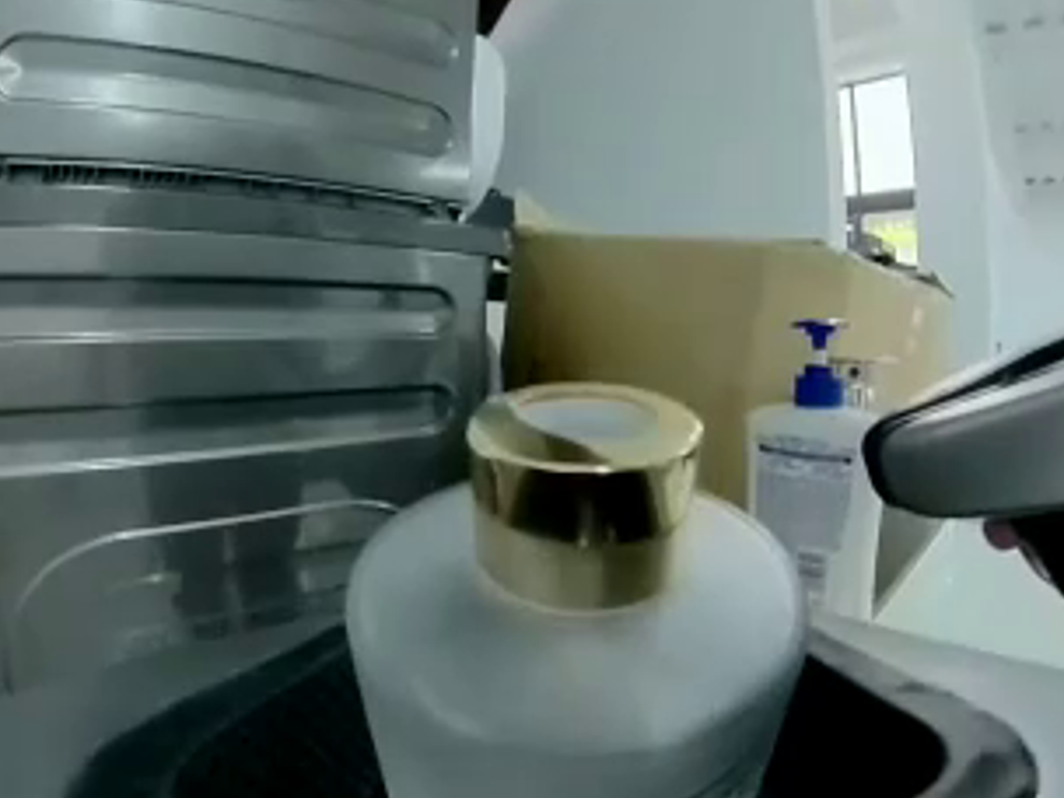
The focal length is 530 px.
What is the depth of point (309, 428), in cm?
41.4
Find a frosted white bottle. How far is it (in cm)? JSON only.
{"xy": [572, 631], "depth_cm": 6.6}
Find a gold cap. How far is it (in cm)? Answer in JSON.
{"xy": [582, 470], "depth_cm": 6.7}
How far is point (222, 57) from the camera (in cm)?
33.5
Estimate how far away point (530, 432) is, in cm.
7.8
